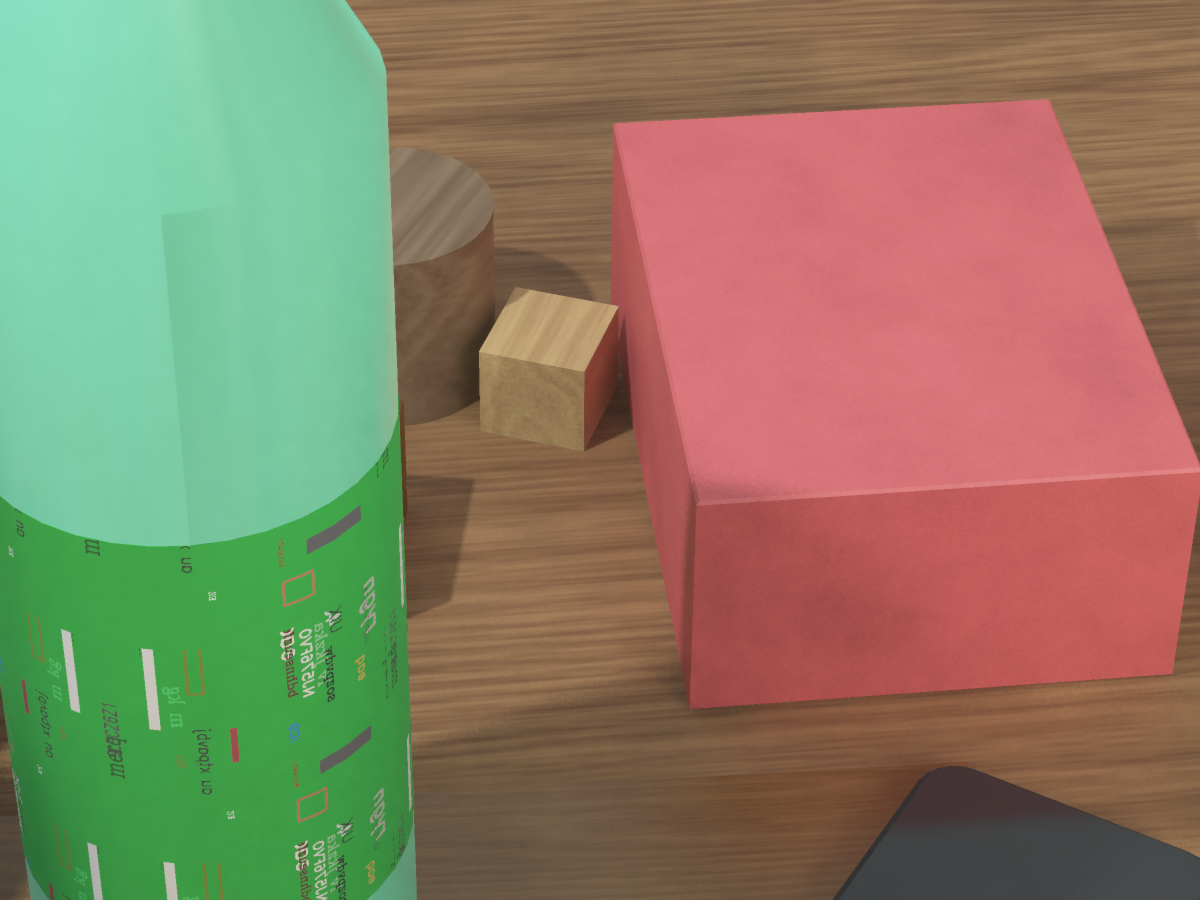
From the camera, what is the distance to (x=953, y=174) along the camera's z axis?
0.910 m

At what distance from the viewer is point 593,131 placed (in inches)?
41.34

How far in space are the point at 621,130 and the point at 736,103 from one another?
0.145 metres

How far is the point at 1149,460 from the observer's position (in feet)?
2.661

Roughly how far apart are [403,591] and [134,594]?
72mm

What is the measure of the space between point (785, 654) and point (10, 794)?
0.637ft

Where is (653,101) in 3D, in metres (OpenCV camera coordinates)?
(0.017, -0.112, 1.064)

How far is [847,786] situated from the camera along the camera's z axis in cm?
81.5

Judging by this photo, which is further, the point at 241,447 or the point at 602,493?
the point at 602,493

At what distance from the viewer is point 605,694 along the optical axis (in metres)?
0.843

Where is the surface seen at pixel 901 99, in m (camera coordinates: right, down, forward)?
(0.097, -0.112, 1.066)

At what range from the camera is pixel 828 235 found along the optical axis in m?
0.886

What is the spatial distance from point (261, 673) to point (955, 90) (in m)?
0.470

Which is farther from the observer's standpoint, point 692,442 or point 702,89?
point 702,89

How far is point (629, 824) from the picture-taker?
2.640ft

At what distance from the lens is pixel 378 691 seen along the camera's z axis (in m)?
0.699

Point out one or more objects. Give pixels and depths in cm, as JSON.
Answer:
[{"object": "box", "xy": [893, 406], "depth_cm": 82.7}]

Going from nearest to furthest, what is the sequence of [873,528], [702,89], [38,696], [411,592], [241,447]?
[241,447]
[38,696]
[873,528]
[411,592]
[702,89]
